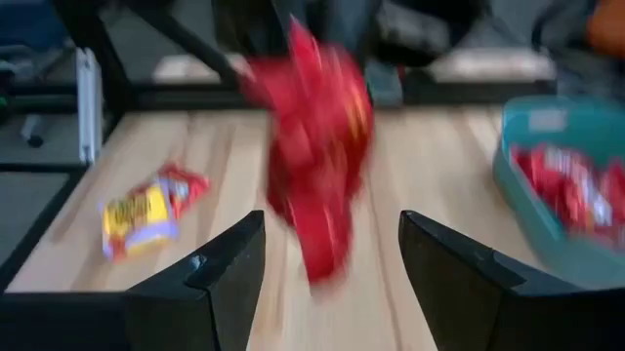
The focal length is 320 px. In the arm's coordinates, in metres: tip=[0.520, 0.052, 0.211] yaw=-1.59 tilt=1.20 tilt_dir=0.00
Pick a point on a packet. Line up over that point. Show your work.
Packet: at (317, 146)
Where the gripper would land: (341, 228)
Offset right in the image ≈ -0.007 m
Offset up in the image ≈ -0.005 m (as if seen from straight overhead; perspective puts the point's pixel above the landing spot)
Image right, in the arm's axes = (cos(yaw), sin(yaw)) = (cos(-1.59), sin(-1.59)) = (-0.019, -1.000)
Image up, in the arm's axes = (-sin(yaw), cos(yaw)) = (1.000, -0.019)
Move = offset right × image right + offset up × image up = -0.007 × (-0.019, -1.000) + (-0.005) × (1.000, -0.019) = (-0.005, 0.007) m
New position = tip + move = (0.520, 0.052) + (-0.005, 0.007) = (0.515, 0.059) m
Distance to move = √((-0.005)² + 0.007²) = 0.009 m
Lined up to begin with (within 0.02 m)? 0.009 < 0.02, so yes
